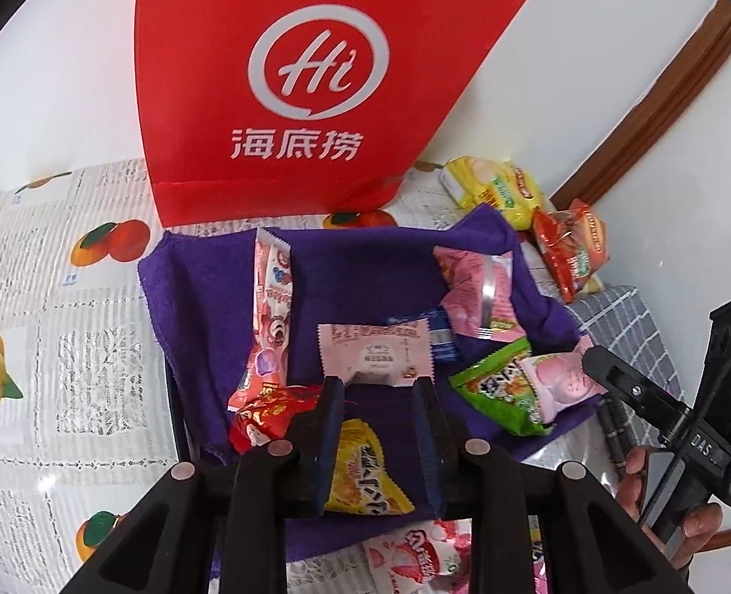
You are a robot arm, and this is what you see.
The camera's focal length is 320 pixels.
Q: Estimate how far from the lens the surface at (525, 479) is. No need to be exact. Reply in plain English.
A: Roughly 7 cm from the viewpoint.
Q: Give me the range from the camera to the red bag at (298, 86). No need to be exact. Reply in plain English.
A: Looks like 16 cm.
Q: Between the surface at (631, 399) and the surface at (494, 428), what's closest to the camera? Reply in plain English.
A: the surface at (631, 399)
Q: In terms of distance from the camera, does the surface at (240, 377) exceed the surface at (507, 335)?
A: No
